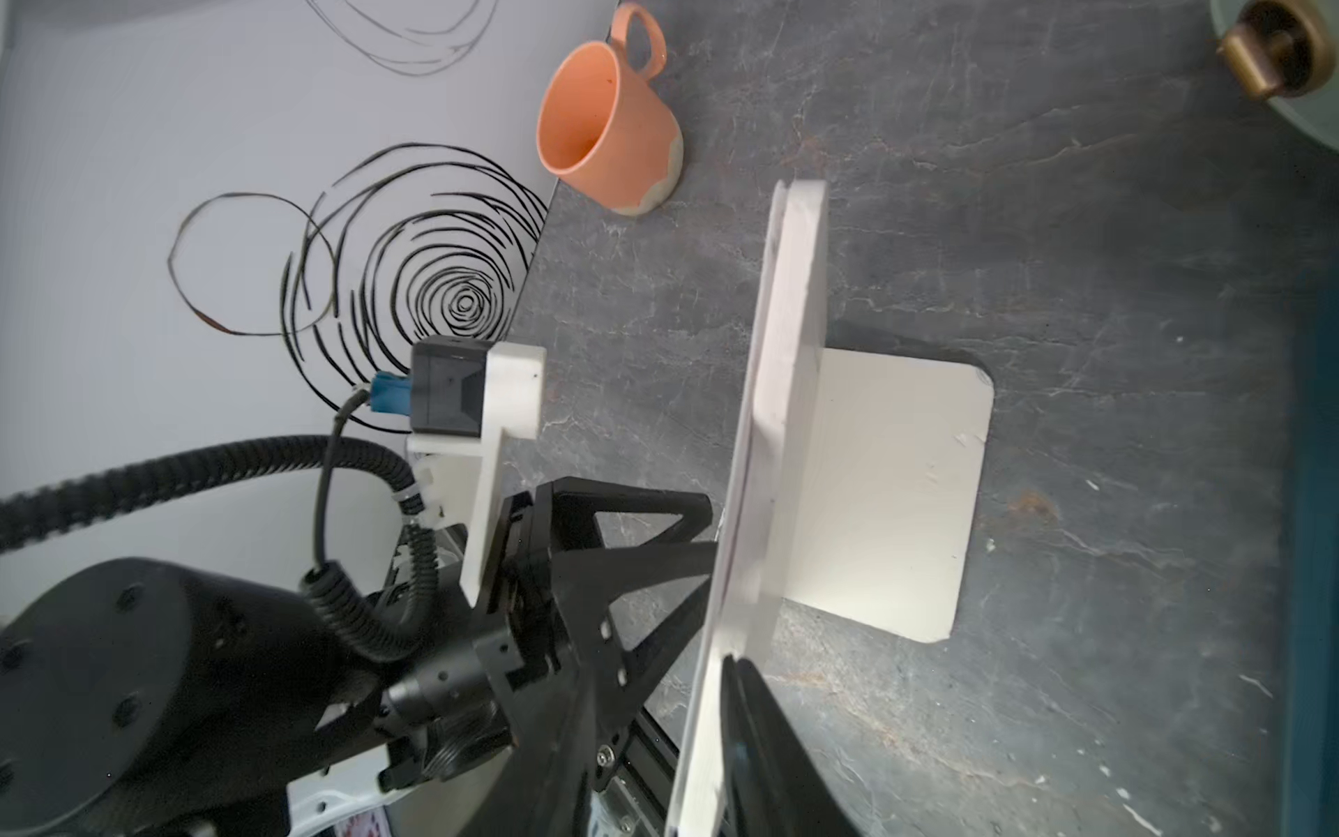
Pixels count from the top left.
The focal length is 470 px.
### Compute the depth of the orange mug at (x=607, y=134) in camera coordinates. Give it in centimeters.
32.6 cm

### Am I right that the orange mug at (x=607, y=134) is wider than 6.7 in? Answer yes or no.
no

